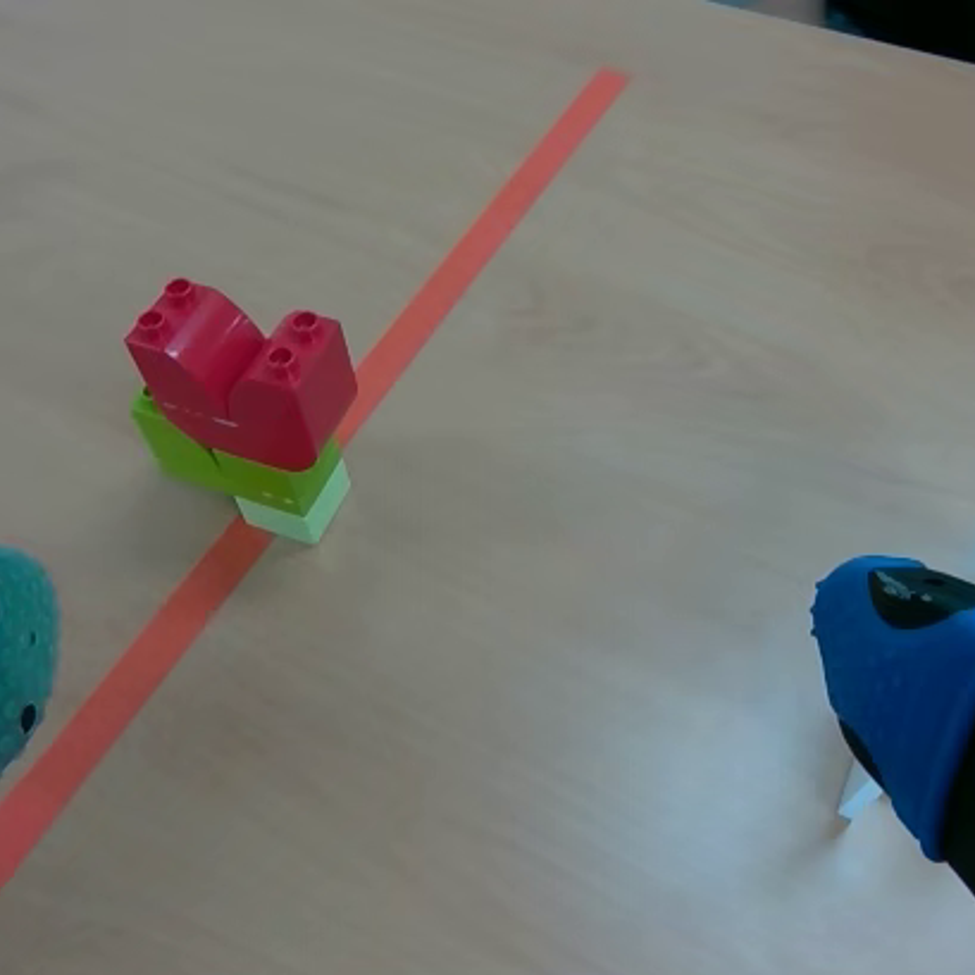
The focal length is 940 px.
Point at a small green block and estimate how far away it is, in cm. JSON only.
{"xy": [184, 458], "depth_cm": 35.2}
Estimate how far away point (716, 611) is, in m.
0.358
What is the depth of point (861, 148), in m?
0.499
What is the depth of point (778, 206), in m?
0.476
